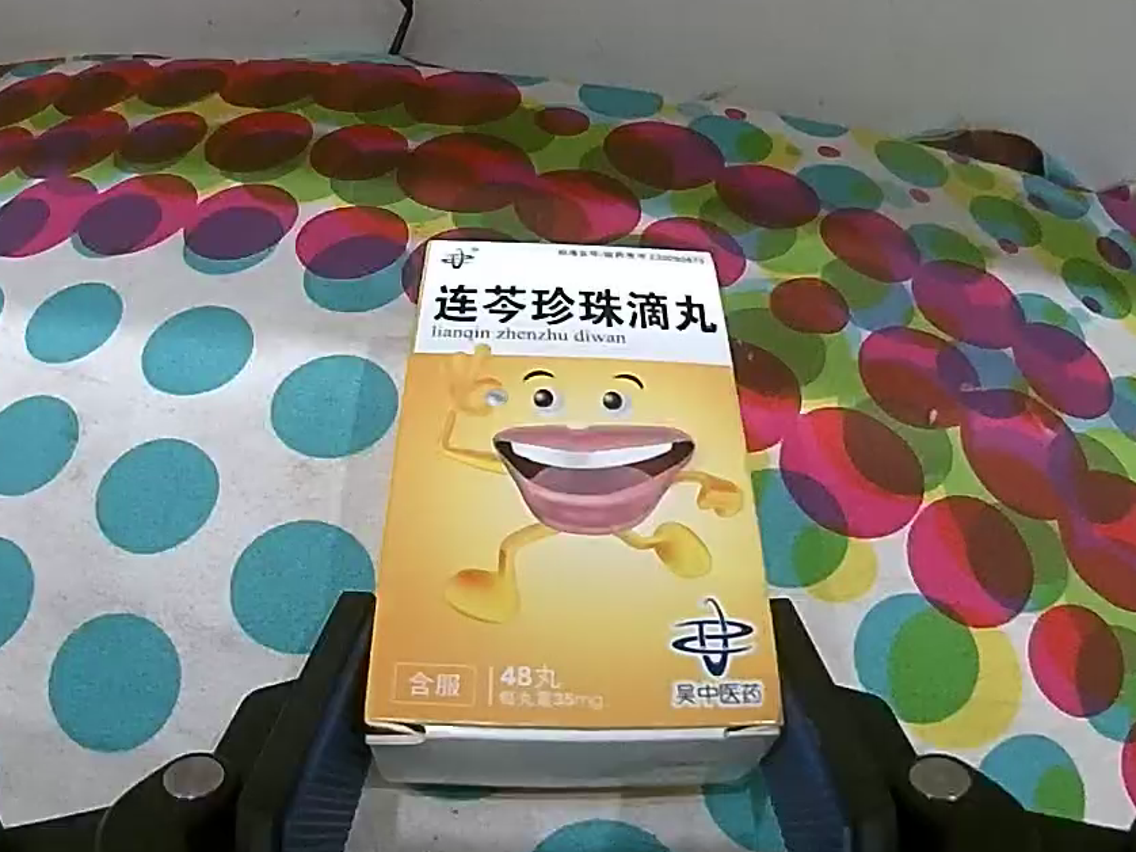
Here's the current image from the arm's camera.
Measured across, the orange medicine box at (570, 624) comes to 0.050 m.
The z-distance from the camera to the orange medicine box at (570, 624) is 0.101 m.
